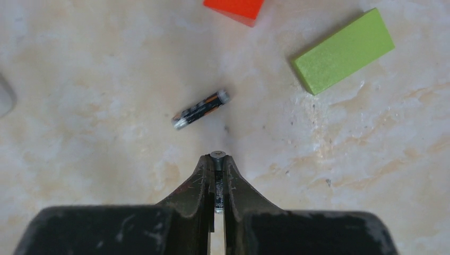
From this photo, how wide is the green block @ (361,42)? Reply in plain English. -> The real-world width of the green block @ (361,42) is close to 25 mm.
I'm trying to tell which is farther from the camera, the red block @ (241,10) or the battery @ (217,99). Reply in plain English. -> In terms of distance to the camera, between the red block @ (241,10) and the battery @ (217,99) the larger belongs to the battery.
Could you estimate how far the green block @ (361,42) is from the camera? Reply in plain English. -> From the viewpoint of this photo, the green block @ (361,42) is 127 mm away.
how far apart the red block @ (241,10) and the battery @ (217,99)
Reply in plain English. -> From the red block @ (241,10) to the battery @ (217,99) it is 54 mm.
